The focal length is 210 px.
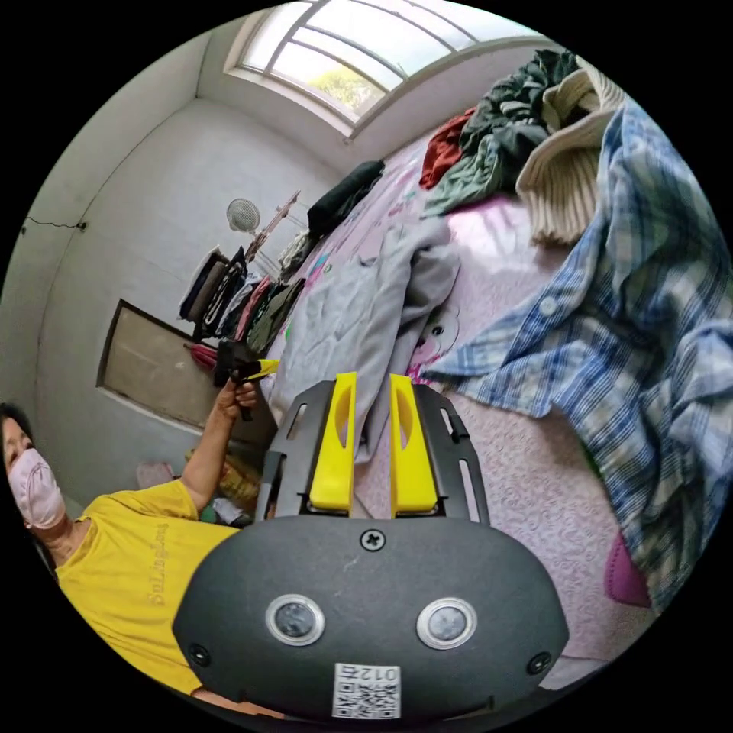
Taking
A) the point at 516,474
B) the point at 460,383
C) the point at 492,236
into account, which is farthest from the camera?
the point at 492,236

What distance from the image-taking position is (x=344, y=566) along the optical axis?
37 millimetres

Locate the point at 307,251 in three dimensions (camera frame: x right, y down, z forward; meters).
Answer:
(-0.367, -0.736, 1.144)

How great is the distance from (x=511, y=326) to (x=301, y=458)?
17.6cm

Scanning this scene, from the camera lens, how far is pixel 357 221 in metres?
0.682

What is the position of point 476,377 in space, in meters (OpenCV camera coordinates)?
(0.087, 0.003, 0.161)

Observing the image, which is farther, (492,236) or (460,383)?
(492,236)

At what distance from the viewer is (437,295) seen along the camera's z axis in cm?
21.1

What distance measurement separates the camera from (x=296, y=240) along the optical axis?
1.169 metres

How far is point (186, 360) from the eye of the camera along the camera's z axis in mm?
1483

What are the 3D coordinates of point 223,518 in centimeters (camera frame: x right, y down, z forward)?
(-137.9, 137.4, 148.4)

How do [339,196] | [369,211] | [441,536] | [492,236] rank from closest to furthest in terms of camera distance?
[441,536], [492,236], [369,211], [339,196]

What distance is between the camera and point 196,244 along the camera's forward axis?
4.066 ft

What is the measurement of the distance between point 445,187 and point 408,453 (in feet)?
1.598

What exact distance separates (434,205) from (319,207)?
0.848 metres

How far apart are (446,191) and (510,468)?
0.465 metres

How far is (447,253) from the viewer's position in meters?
0.209

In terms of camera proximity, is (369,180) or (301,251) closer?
(369,180)

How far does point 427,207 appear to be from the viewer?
1.080 ft

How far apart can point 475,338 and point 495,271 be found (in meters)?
0.088

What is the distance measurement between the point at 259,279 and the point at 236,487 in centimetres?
176.4

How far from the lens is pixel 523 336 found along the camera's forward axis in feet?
0.443

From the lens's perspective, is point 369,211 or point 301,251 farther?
point 301,251
